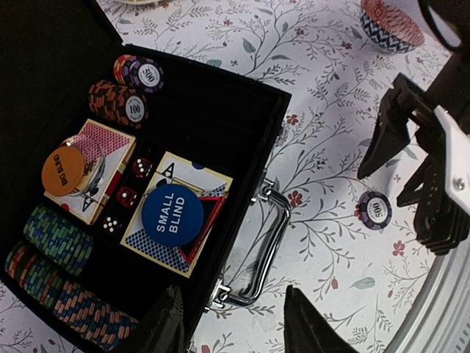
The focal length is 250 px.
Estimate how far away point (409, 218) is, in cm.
23.3
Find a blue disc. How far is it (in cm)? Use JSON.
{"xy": [172, 209], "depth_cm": 18.5}
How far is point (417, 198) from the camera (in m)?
0.19
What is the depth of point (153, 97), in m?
0.24
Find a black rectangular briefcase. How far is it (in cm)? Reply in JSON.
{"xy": [214, 115], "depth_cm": 25.0}
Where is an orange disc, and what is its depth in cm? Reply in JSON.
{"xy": [64, 167], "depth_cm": 19.2}
